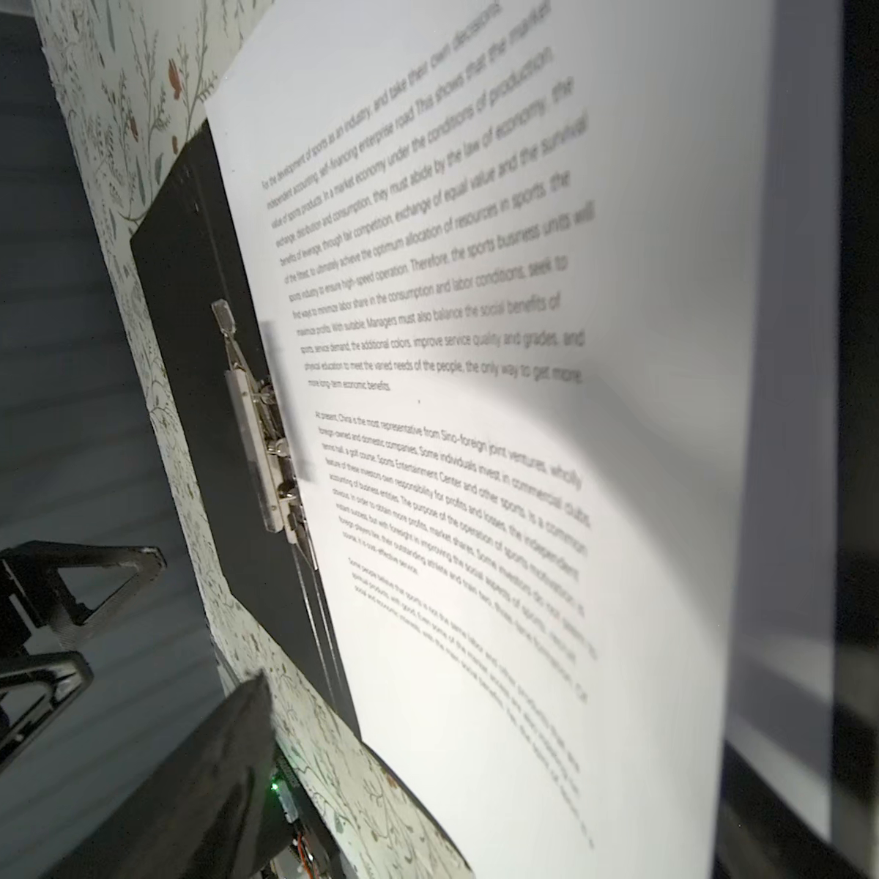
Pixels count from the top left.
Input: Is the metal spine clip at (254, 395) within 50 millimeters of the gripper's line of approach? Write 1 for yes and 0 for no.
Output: 0
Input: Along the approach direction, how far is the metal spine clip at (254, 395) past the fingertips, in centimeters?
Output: 15.6 centimeters
